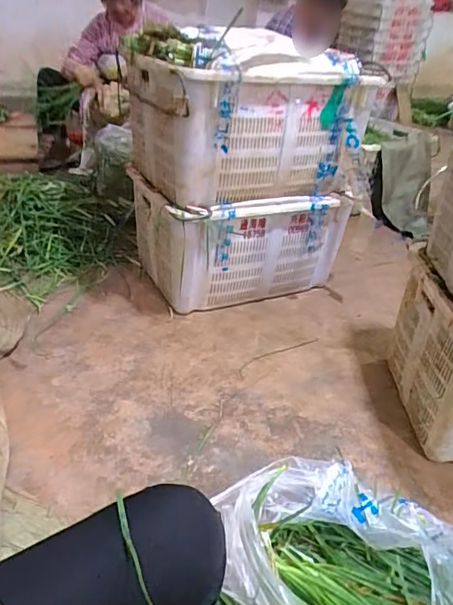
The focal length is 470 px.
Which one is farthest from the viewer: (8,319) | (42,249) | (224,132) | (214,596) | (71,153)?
(71,153)

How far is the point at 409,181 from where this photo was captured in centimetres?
224.5

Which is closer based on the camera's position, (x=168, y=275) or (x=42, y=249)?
(x=168, y=275)

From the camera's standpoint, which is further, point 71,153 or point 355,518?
point 71,153

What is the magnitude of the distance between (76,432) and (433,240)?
957 millimetres

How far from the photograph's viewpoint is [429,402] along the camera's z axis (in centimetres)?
109.1

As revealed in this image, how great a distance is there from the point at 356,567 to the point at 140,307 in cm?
97.5

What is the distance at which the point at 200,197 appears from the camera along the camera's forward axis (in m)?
1.306

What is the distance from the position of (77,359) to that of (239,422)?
47.3cm

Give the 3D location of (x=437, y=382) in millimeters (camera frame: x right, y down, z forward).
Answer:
(475, 181, 1071)

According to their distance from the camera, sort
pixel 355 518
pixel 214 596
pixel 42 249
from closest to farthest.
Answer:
pixel 214 596, pixel 355 518, pixel 42 249

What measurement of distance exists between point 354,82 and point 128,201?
3.181 feet

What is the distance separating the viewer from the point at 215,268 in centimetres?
141.2

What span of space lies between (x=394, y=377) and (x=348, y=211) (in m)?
0.549

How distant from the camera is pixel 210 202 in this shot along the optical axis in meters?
1.316

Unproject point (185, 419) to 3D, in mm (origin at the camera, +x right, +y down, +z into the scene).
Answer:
(-101, 285, 1155)

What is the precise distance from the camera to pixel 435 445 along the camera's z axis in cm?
107.5

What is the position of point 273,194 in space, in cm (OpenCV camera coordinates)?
(13.7, -31.4, 137.9)

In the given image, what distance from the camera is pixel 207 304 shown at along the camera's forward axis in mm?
1529

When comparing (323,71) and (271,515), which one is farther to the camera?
(323,71)

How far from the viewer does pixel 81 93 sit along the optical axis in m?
2.157

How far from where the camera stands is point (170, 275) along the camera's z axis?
1.486m

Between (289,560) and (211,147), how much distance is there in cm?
90.4
